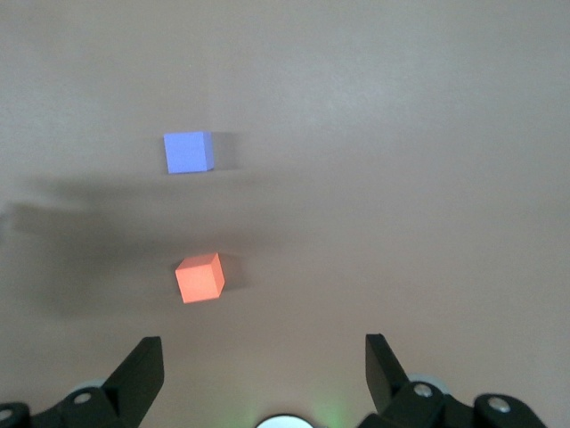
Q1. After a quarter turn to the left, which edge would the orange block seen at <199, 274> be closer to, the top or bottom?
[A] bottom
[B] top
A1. A

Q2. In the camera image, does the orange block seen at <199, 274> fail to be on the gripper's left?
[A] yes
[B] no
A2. B

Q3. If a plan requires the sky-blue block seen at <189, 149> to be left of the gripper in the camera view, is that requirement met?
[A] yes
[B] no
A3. A

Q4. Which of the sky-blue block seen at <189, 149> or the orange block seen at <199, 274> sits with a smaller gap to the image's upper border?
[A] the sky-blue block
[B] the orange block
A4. A

